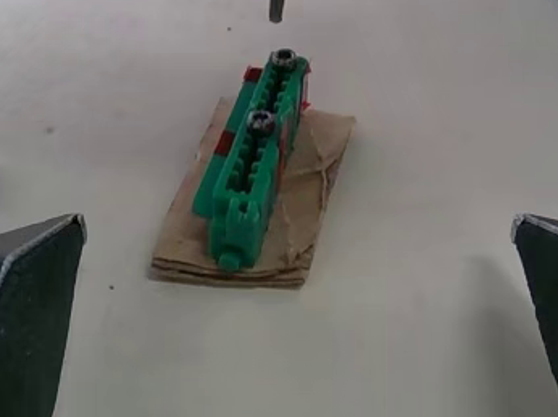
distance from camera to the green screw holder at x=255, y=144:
11.8 centimetres
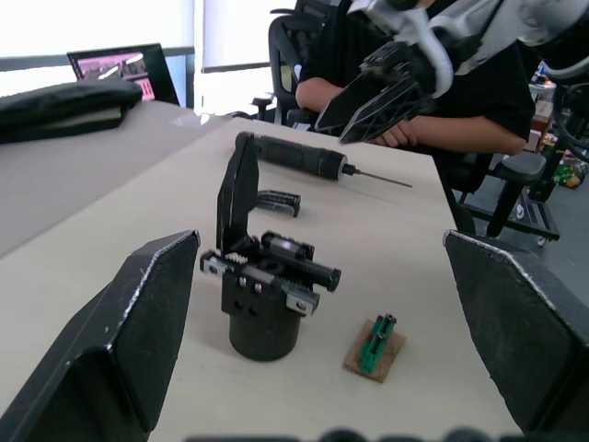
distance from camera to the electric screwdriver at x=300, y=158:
51.8 centimetres
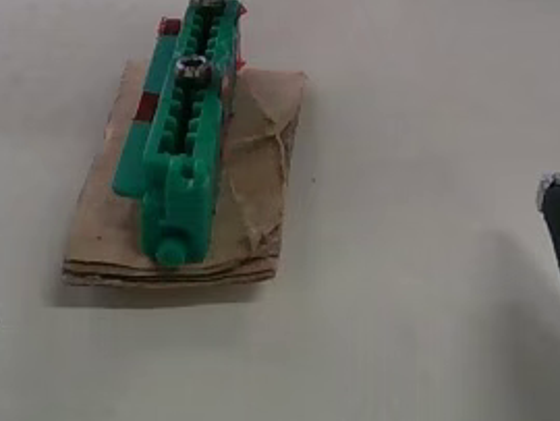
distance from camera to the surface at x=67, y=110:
13.1 centimetres
